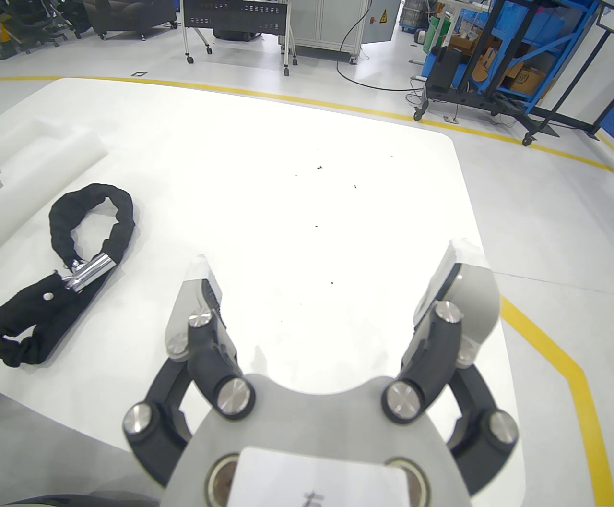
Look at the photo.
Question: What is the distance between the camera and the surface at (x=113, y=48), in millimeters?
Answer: 2662 millimeters

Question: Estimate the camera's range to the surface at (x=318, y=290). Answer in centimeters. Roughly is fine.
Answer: 27 centimeters

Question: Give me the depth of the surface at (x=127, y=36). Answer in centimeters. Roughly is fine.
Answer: 302 centimeters

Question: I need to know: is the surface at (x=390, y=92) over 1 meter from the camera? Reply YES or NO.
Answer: YES

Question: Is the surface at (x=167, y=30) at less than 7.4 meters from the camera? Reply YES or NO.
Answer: YES

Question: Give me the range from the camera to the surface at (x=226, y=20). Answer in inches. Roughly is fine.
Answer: 88 inches

